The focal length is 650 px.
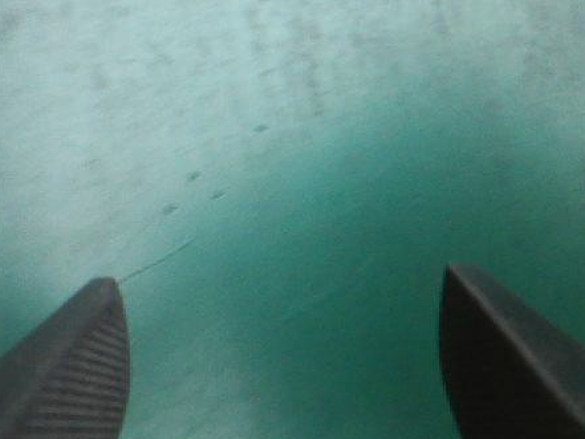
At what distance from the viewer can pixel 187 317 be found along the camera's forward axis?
0.221m

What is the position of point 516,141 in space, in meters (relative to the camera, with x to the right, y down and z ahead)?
(0.095, -0.034, 0.281)

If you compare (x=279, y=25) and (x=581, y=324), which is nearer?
(x=279, y=25)

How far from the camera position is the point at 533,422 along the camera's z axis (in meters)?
0.086

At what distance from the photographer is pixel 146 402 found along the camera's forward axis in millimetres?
213

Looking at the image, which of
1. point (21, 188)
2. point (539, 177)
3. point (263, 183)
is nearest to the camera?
point (21, 188)

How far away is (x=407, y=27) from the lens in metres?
0.265

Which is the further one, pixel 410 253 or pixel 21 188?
pixel 410 253

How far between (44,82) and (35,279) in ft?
0.207

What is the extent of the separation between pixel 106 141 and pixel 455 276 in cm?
14.1

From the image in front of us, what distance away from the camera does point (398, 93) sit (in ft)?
0.855

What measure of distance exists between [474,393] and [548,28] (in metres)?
0.235

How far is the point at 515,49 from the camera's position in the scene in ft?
0.935

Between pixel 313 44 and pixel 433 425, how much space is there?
148 mm

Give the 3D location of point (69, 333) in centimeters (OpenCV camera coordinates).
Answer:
(-3.2, 1.6, 9.6)

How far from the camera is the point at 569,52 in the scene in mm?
296

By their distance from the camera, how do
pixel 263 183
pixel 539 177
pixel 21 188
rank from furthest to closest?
1. pixel 539 177
2. pixel 263 183
3. pixel 21 188

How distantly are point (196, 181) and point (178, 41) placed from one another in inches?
2.00

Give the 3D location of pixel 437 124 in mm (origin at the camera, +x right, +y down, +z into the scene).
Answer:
(59, -39, 266)

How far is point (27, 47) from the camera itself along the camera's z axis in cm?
20.9

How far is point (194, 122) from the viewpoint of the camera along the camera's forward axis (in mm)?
228

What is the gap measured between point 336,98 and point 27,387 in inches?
7.34

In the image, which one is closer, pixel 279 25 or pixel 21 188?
pixel 21 188
